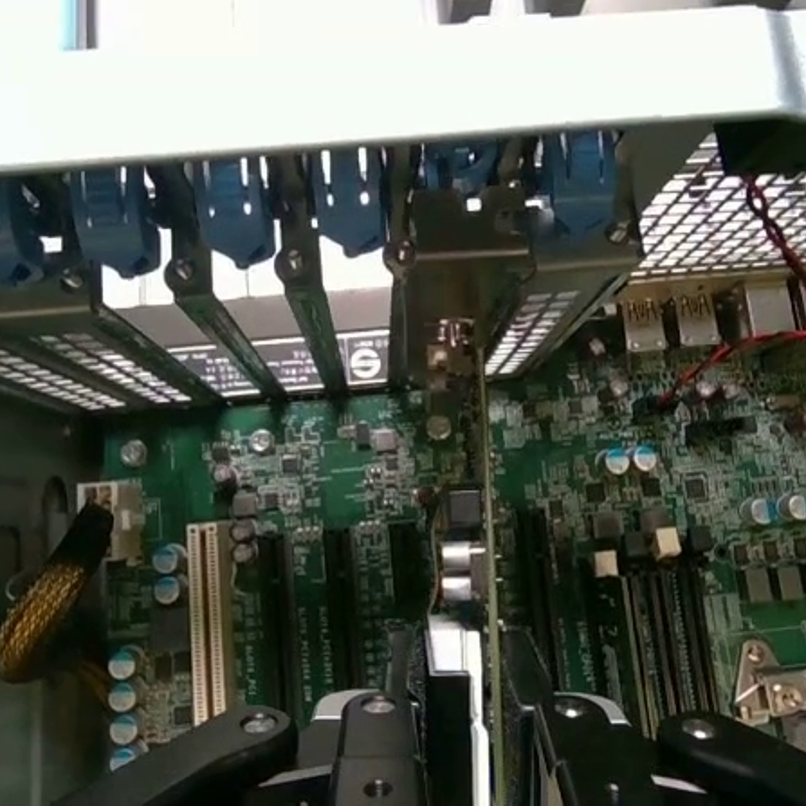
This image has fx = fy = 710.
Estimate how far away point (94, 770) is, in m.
0.214
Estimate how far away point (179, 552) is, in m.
0.221
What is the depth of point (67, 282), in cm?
12.9
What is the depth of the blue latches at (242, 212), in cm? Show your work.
Actual span ≈ 1.2 cm
Opposite edges: (201, 218), (269, 209)
Apparent span = sqrt((269 - 201)^2 + (218 - 209)^2) = 69 px
Depth = focal length * actual span / apparent span = 710 * 1.2 / 69 = 12.3 cm
